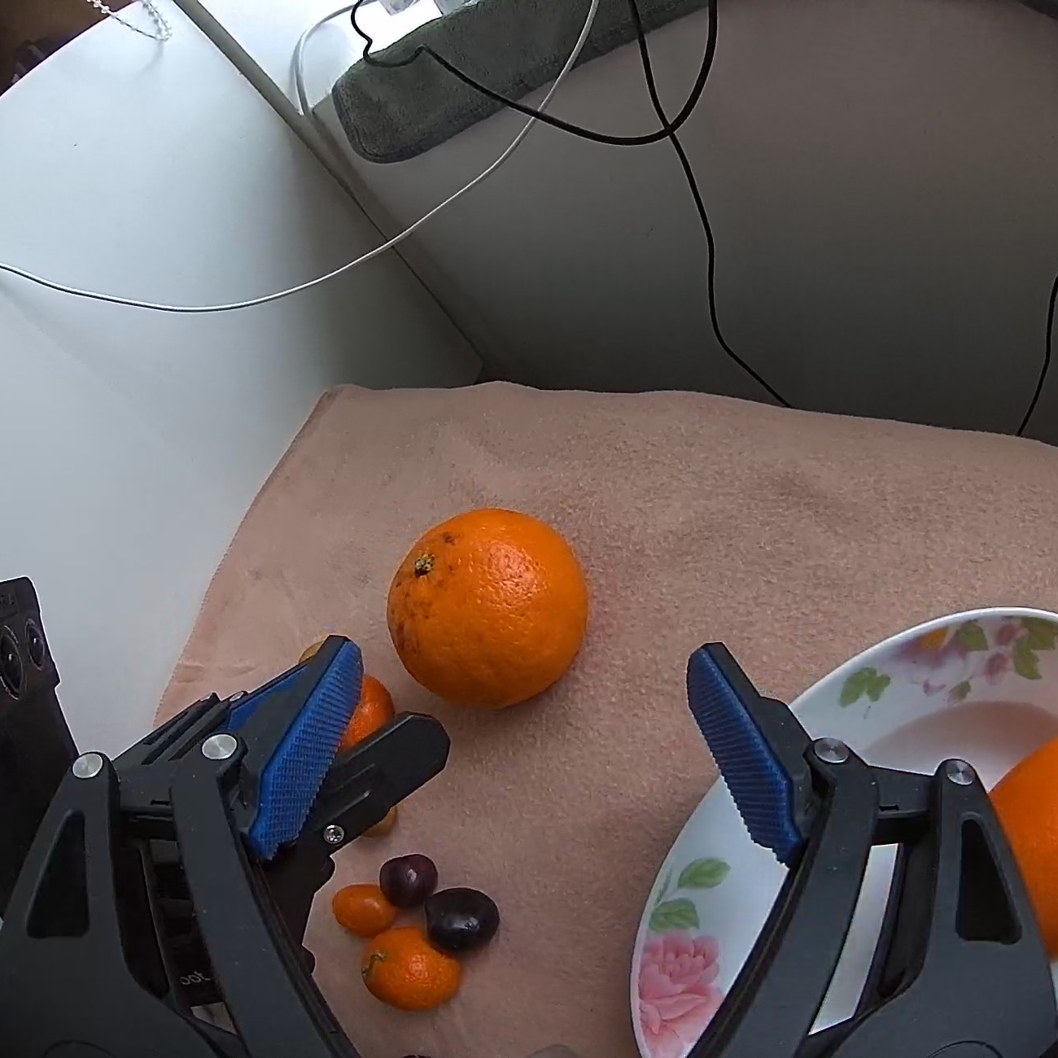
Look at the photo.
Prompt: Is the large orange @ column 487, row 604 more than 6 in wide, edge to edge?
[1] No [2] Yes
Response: [1] No

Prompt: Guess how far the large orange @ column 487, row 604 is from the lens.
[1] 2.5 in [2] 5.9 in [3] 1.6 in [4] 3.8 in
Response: [2] 5.9 in

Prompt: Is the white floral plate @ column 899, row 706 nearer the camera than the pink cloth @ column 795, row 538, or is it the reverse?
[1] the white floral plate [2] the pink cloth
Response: [1] the white floral plate

